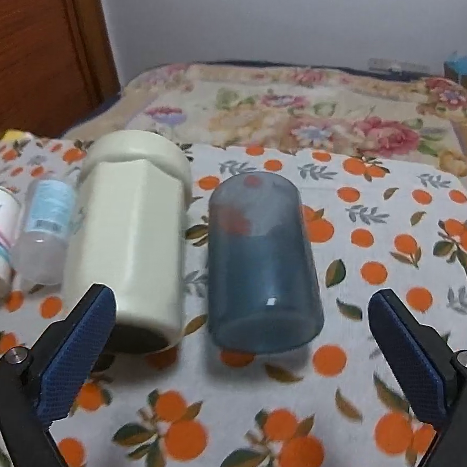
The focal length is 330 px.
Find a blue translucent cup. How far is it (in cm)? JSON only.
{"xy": [264, 281], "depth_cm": 15.7}
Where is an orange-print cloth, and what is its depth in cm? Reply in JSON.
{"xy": [196, 436], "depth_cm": 14.6}
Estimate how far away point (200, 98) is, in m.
1.089
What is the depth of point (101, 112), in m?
1.048
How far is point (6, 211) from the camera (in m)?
0.234
